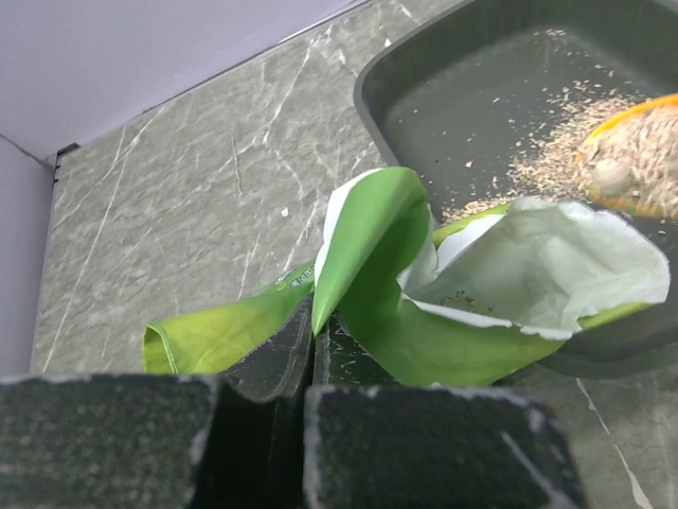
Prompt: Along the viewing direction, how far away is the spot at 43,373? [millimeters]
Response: It's roughly 448 mm from the lens.

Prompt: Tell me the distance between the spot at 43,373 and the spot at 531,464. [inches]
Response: I'd say 21.5 in.

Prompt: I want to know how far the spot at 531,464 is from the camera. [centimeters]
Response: 3.0 cm.

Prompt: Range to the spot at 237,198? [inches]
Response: Close to 18.5 in.

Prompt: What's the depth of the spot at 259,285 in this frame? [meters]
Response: About 0.409 m from the camera.

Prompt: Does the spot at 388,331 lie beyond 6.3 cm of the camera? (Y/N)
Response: Y

